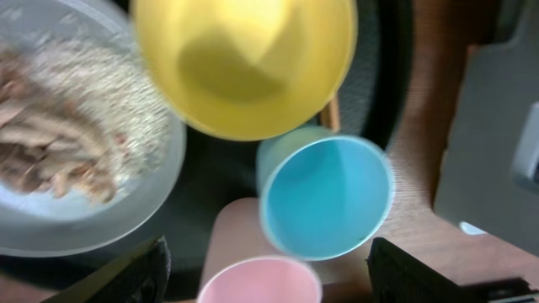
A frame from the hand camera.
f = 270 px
Suppose a check flags an error unless the blue cup seen at (326, 179) sits right of the gripper from the camera's view. Would the check pass?
yes
Which of the blue cup seen at (326, 179) or the pink cup seen at (251, 274) would a wiper moving downward from the image's top border reach sooner?
the blue cup
